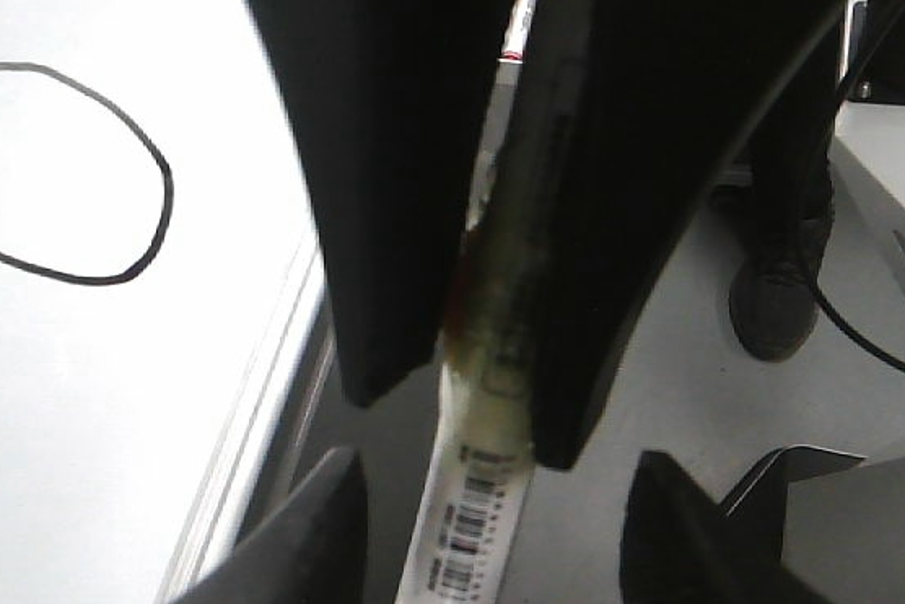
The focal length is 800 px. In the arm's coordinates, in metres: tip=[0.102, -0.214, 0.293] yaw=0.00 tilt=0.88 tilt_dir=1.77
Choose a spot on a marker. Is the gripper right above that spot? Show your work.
Marker: at (466, 533)
Going straight down, the gripper lands at: (494, 506)
Error right in the picture ~ -0.002 m
Error up in the picture ~ -0.005 m
Picture right, in the arm's axes = (cos(yaw), sin(yaw)) = (cos(0.00), sin(0.00)) = (1.000, 0.000)
Picture up, in the arm's axes = (-sin(yaw), cos(yaw)) = (0.000, 1.000)
Move = error right * picture right + error up * picture up = -0.002 * (1.000, 0.000) + (-0.005) * (0.000, 1.000) = (-0.002, -0.005) m
Goal = tip + move = (0.102, -0.214) + (-0.002, -0.005) = (0.100, -0.219) m
Length of the move = sqrt((-0.002)**2 + (-0.005)**2) = 0.005 m
Lined up (within 0.02 m)? 0.005 < 0.02, so yes
